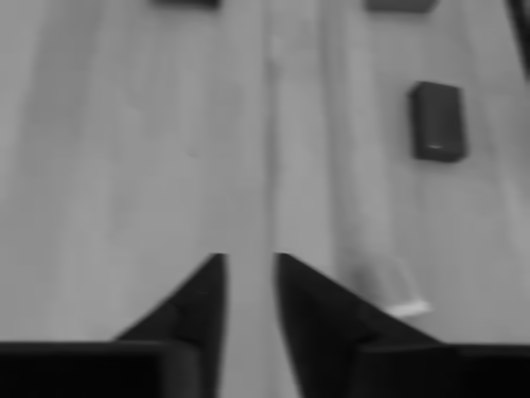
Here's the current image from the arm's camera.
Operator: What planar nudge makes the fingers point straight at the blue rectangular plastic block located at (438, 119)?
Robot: right 15.6 cm / up 2.3 cm
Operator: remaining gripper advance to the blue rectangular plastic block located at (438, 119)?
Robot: approx. 17.4 cm
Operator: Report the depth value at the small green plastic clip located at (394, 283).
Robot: approx. 21.6 cm
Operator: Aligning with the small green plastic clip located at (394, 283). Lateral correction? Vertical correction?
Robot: right 9.9 cm / down 6.5 cm
